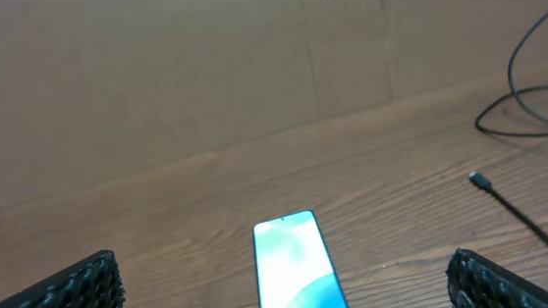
What's the z-distance of pixel <340, 81> from the camera, in cm? -> The estimated depth of pixel <340, 81> from the camera is 61.8 cm.
Give me the range from the camera to pixel <120, 167>. Answer in cm. -> The camera is separated from pixel <120, 167> by 62.4 cm.
checking depth order, pixel <125, 80> or pixel <197, 271> nearer the camera? -> Of pixel <197, 271> and pixel <125, 80>, the one nearer the lens is pixel <197, 271>.
Along the viewing direction, how far away is pixel <271, 166>, in cm? -> The z-distance from the camera to pixel <271, 166> is 52.2 cm.
I need the actual distance from pixel <186, 55> to pixel <120, 167>, not the on-screen one. Answer in cm. -> The estimated distance from pixel <120, 167> to pixel <186, 55> is 25.6 cm.
